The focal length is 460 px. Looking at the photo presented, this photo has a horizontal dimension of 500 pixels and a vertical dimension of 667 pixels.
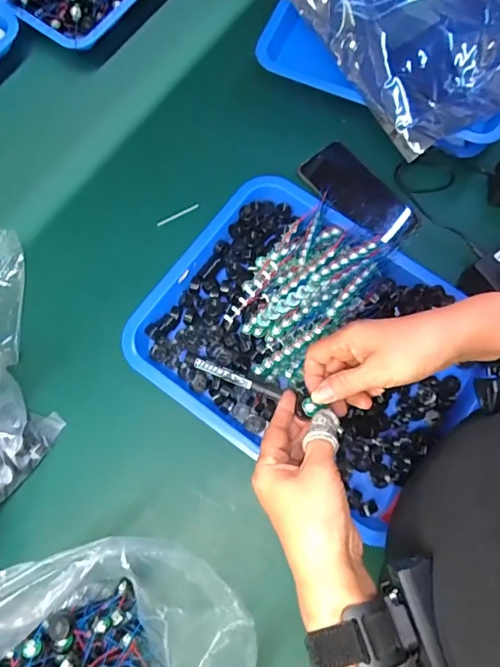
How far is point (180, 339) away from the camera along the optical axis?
0.55 m

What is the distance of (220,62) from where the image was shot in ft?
1.99

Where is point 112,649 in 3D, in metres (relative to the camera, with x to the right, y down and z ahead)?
(-0.129, 0.296, 0.433)

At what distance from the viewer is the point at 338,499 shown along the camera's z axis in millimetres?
317

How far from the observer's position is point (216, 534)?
50.0 cm

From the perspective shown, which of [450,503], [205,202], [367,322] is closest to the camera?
[450,503]

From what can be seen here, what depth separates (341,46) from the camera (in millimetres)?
578

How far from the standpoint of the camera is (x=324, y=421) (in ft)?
1.23

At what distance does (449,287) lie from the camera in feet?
1.79

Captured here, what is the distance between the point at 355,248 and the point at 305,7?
0.33m

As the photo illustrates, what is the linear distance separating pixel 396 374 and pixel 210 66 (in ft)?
1.59

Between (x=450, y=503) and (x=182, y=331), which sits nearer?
(x=450, y=503)

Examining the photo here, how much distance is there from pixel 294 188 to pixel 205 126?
186 mm

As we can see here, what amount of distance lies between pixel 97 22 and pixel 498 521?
757mm

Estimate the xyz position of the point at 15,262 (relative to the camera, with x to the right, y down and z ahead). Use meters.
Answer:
(-0.297, -0.090, 0.585)

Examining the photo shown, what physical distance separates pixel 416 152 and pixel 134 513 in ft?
1.76

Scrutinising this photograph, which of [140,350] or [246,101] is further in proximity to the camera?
[246,101]

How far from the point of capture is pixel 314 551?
303mm

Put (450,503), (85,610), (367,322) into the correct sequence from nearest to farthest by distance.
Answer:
(450,503) < (367,322) < (85,610)

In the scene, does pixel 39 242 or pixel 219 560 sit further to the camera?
pixel 39 242

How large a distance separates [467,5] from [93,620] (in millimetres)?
792

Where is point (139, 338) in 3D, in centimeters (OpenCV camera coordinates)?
(-13.0, 0.6, 54.5)

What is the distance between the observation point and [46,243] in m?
0.61
